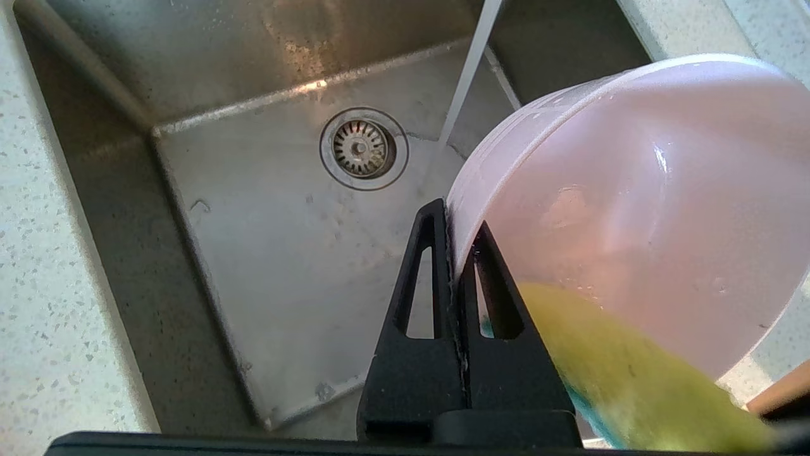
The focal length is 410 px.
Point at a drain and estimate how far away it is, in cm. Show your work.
Position in the image: (364, 144)
Edge pixels: (320, 149), (407, 149)
Span in pixels = 407 - 320 = 87 px
True span: about 11.6 cm
Distance from the camera = focal length * true span / span in pixels = 410 * 11.6 / 87 = 54.7 cm
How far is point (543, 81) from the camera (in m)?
0.476
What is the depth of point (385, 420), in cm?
7.3
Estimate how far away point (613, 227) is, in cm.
17.4
